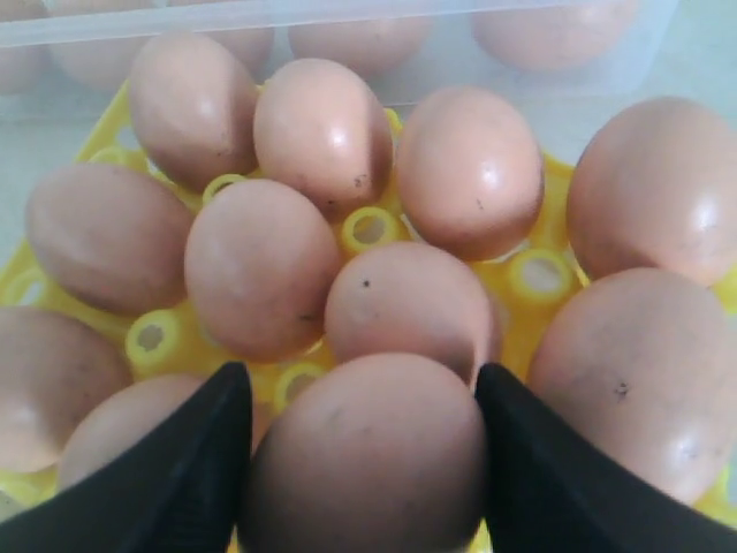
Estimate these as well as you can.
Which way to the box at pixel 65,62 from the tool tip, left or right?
left
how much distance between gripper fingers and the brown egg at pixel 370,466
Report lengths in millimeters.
35 millimeters
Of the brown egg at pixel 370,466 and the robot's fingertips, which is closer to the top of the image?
the robot's fingertips
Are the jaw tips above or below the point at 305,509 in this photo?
above
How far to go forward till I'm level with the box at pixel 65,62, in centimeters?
13.7 centimeters
